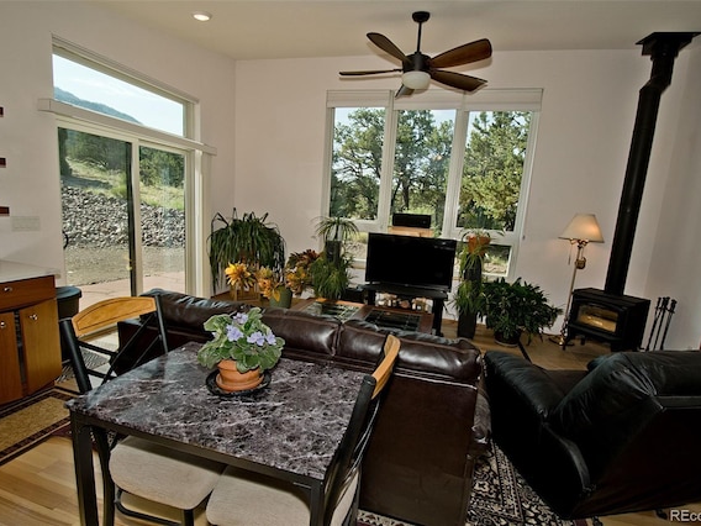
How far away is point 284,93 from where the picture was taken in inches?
187

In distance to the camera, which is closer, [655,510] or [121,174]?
[655,510]

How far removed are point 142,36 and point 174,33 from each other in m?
0.37

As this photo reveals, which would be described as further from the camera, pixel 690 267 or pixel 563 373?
pixel 690 267

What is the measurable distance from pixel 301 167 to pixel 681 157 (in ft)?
14.1

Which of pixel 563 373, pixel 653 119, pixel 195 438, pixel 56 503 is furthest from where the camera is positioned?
pixel 653 119

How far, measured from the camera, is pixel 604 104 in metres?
3.85

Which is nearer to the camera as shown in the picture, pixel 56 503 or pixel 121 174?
pixel 56 503

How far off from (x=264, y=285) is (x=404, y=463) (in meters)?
1.97

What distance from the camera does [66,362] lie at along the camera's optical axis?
2895mm

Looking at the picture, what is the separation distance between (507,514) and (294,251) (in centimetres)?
398

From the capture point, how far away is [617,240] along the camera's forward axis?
12.3 feet

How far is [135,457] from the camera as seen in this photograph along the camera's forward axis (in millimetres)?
1272

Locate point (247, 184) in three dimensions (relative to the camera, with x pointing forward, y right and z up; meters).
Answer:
(5.14, -1.49, 1.14)

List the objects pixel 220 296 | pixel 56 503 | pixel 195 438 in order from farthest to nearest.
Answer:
pixel 220 296 > pixel 56 503 > pixel 195 438

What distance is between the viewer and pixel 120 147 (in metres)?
3.57

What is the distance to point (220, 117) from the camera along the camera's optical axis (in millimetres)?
4734

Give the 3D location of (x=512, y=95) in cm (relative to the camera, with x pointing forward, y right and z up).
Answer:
(406, 189, 194)

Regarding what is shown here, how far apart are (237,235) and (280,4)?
256 centimetres

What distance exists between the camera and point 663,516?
5.60ft

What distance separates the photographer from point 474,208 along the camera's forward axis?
14.6 ft

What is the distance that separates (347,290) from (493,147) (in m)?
2.51

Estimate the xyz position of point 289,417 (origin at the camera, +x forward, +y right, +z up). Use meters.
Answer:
(1.10, -0.19, -0.48)
